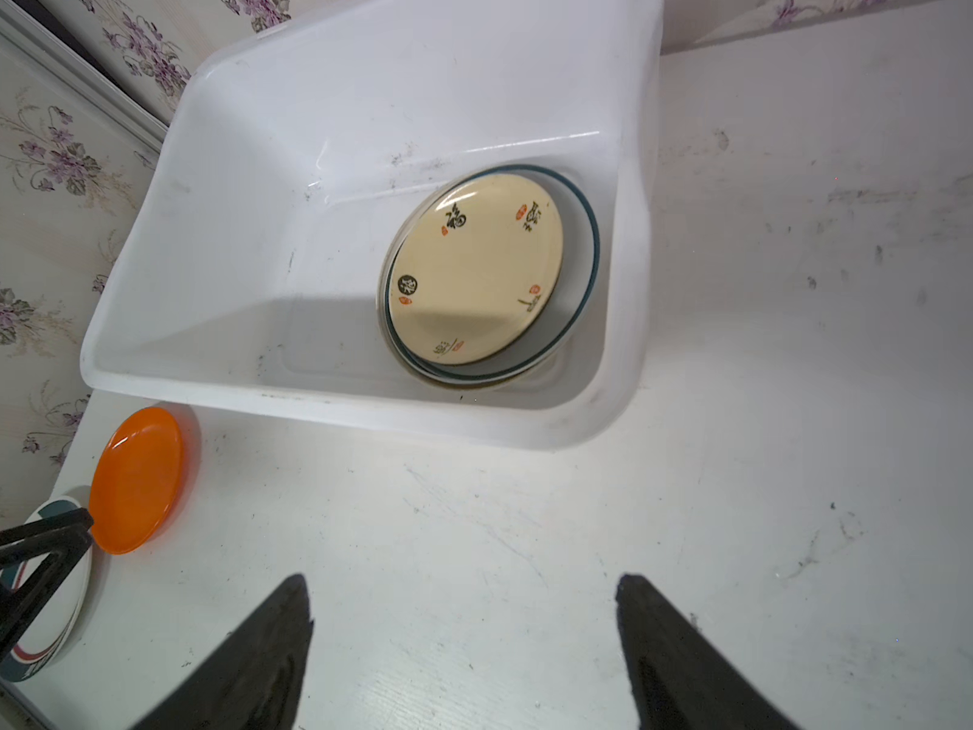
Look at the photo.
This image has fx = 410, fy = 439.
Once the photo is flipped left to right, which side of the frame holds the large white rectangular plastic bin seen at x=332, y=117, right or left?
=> right
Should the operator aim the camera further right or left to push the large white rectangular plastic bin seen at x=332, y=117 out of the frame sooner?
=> right
